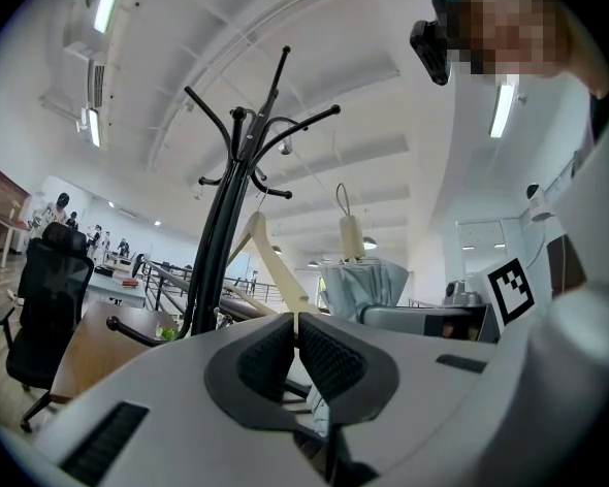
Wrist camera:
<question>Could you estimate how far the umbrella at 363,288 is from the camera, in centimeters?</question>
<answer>Approximately 16.2 centimeters.</answer>
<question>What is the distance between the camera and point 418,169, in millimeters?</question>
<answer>It's 2690 millimeters away.</answer>
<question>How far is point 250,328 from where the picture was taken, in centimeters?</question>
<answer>It's roughly 8.1 centimeters from the lens.</answer>
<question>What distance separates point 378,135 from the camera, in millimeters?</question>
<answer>2316 millimeters, roughly.</answer>
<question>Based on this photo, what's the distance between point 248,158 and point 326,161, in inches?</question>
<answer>About 128.0 inches.</answer>
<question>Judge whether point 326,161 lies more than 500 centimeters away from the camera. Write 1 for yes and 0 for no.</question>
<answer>0</answer>
